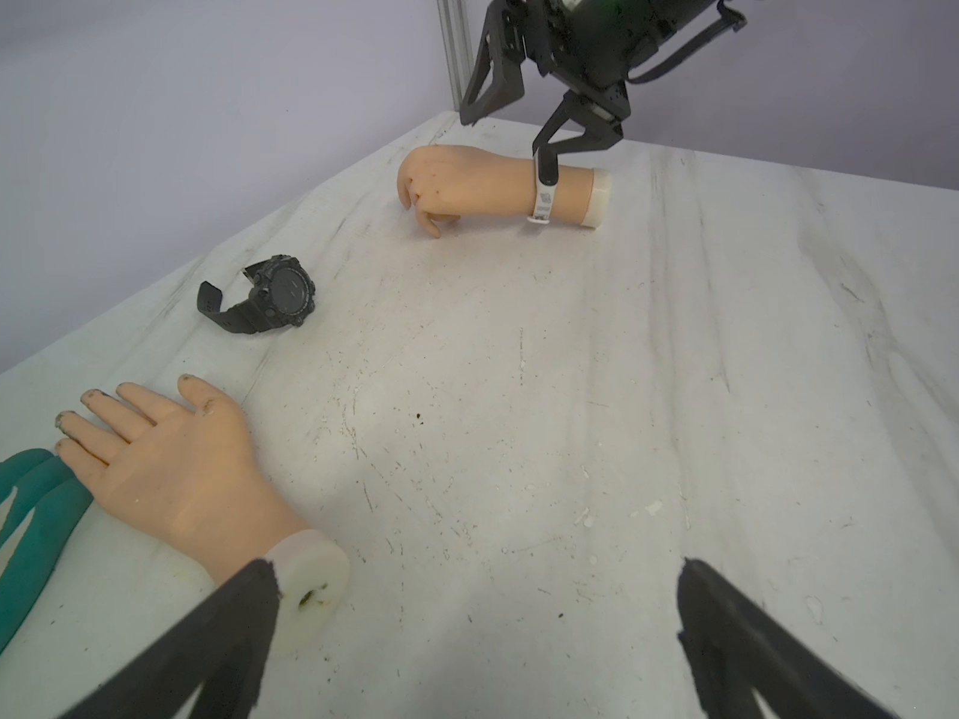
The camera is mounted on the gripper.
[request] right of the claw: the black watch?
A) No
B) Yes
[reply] A
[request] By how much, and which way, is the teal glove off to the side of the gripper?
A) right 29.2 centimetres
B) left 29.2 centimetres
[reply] B
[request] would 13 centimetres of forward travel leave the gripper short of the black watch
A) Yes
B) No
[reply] A
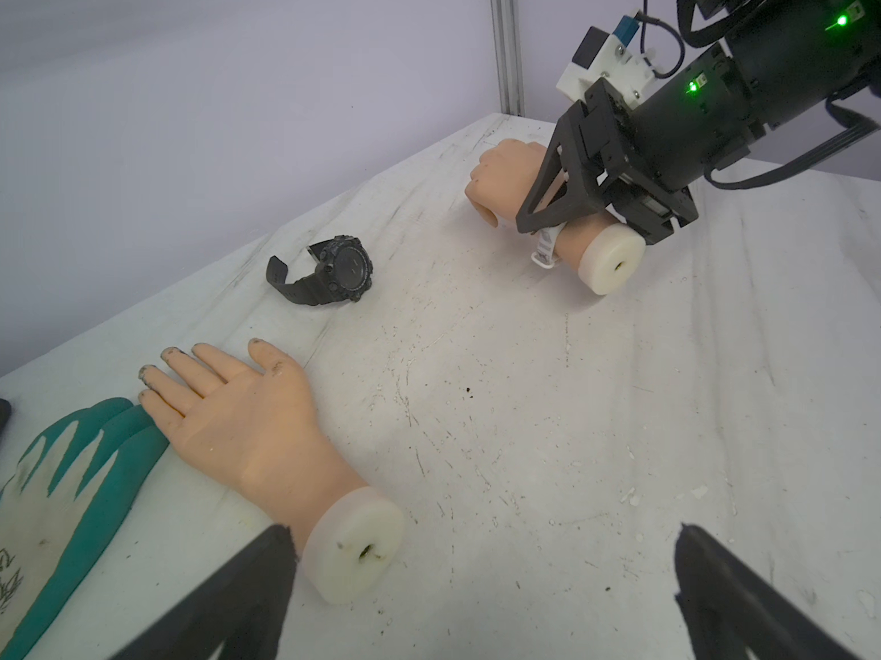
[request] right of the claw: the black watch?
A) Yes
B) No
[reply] B
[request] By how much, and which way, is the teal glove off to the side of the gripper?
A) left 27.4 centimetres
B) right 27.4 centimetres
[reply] A
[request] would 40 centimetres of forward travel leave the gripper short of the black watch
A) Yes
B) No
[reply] B
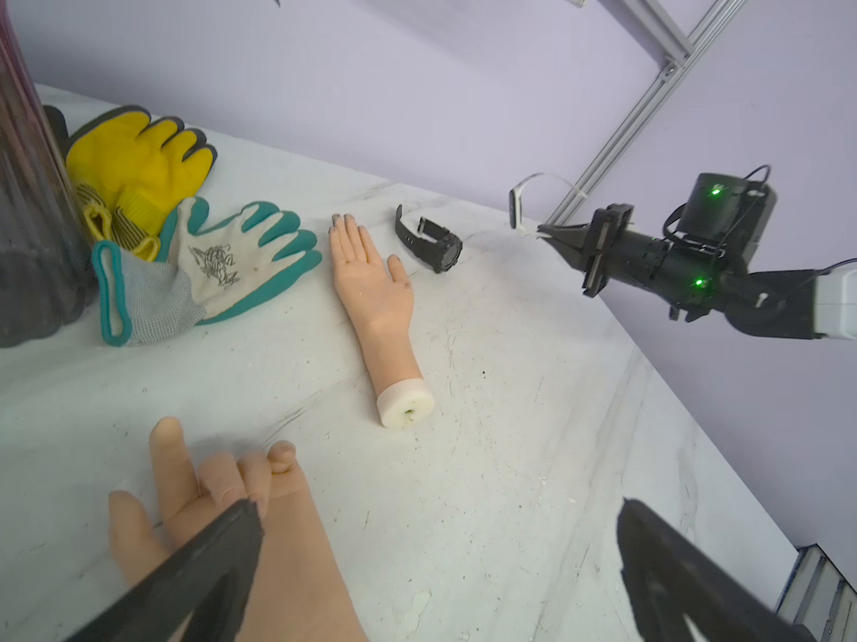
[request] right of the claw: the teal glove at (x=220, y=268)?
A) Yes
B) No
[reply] B
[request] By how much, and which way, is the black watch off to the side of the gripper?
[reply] left 0.1 centimetres
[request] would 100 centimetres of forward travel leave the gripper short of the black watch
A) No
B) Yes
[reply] A
